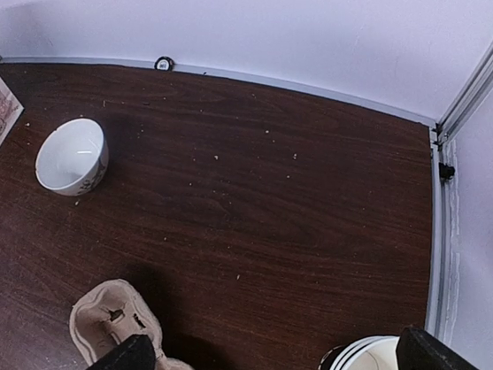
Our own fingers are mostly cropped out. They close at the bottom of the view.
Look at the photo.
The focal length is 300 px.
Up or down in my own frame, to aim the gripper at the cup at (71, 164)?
down

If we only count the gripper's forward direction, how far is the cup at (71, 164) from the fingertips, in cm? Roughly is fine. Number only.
31

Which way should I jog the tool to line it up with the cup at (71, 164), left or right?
left

